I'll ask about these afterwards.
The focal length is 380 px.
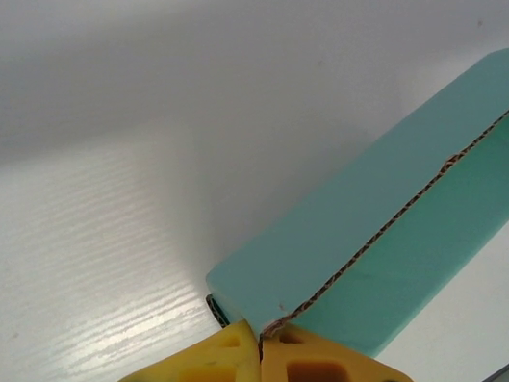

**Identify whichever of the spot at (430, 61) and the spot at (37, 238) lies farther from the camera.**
the spot at (430, 61)

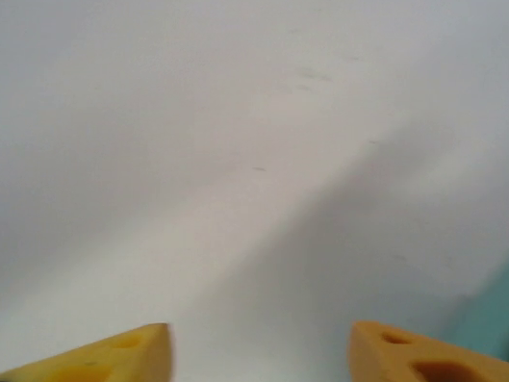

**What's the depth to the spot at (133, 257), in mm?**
about 249 millimeters

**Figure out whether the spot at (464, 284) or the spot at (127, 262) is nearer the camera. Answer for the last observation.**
the spot at (127, 262)

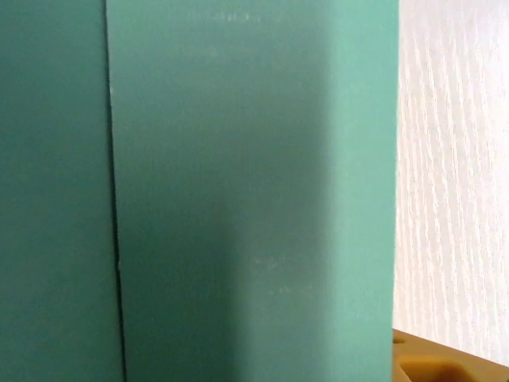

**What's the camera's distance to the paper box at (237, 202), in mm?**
about 55 millimeters

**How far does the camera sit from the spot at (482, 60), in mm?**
about 167 millimeters

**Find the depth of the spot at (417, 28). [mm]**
about 175 millimeters

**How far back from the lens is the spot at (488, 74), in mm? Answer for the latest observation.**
about 166 millimeters

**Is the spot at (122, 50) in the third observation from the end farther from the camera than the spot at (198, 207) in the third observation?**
yep

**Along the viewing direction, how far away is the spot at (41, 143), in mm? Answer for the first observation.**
about 152 millimeters

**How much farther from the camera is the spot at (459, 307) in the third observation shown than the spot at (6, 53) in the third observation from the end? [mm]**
25 millimeters

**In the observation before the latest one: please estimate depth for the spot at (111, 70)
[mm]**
about 289 millimeters

